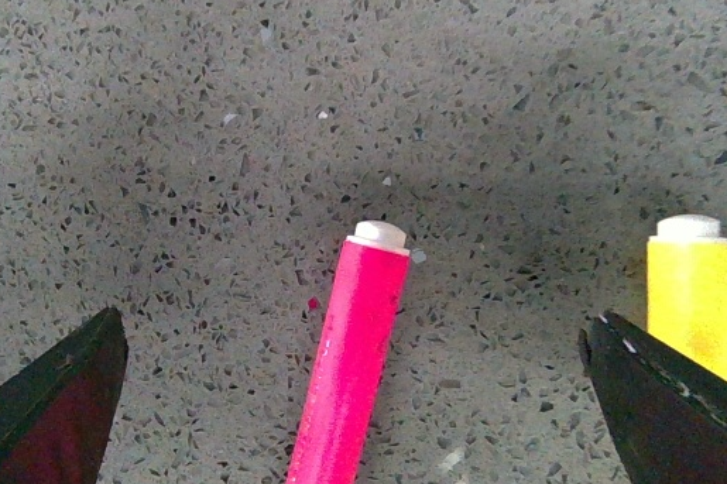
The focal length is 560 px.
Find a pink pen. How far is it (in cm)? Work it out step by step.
Position in the image: (373, 265)
Opposite edges: (313, 373), (377, 389)
Apparent size = √((377 - 313)² + (389 - 373)²) = 66 px
Physical size ≈ 1.5 cm
Distance from the camera = focal length × physical size / apparent size = 560 × 1.5 / 66 = 12.7 cm
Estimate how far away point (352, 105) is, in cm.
14.2
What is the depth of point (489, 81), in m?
0.14
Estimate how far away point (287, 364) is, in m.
0.14
